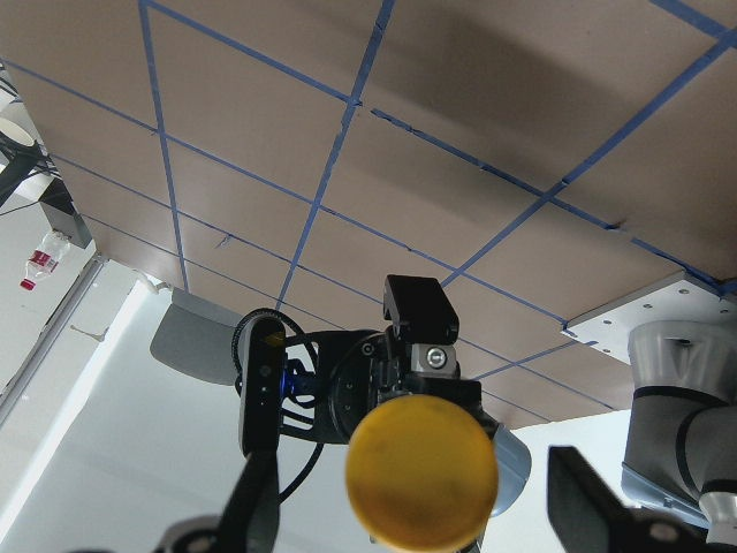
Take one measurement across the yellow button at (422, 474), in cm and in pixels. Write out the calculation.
True span: about 6.5 cm
Edges: (346, 474), (496, 474)
Span in pixels = 496 - 346 = 150 px
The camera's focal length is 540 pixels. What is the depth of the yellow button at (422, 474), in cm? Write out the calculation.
Distance = focal length * true span / span in pixels = 540 * 6.5 / 150 = 23.4 cm
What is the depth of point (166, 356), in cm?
209.3
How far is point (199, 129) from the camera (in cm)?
71.1
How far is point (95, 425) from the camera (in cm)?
212.5
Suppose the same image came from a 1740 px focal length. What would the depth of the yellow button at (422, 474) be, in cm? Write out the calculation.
Distance = focal length * true span / span in pixels = 1740 * 6.5 / 150 = 75.4 cm
